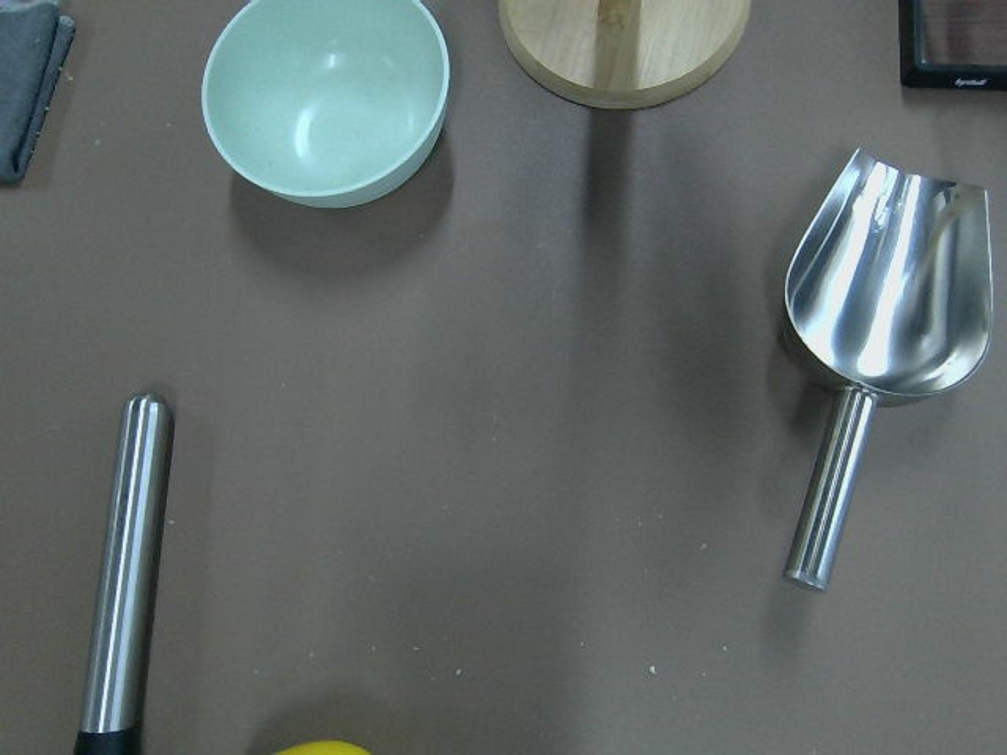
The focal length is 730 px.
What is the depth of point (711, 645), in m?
0.360
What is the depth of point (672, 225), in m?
0.408
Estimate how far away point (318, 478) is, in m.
0.396
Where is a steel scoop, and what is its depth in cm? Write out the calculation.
Position in the image: (889, 301)
Opposite edges: (812, 368), (977, 368)
Span in pixels = 977 − 812 = 165 px
Physical span ≈ 7.4 cm
Depth = focal length × physical span ÷ span in pixels = 730 × 7.4 ÷ 165 = 32.7 cm
